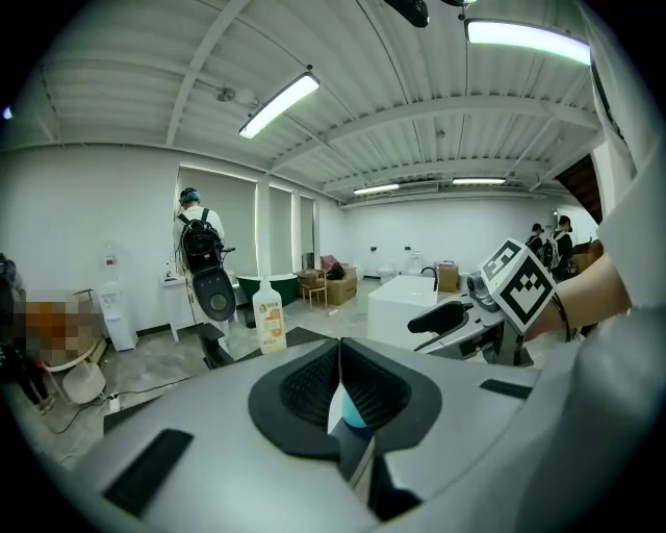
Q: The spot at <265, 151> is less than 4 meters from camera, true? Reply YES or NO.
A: YES.
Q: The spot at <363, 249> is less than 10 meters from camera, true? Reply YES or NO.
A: YES.
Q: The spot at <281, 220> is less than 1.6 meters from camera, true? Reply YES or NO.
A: NO.
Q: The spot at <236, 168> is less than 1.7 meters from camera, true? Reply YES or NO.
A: NO.
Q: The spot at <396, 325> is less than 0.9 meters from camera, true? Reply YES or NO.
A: NO.
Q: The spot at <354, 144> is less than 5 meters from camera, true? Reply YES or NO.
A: YES.
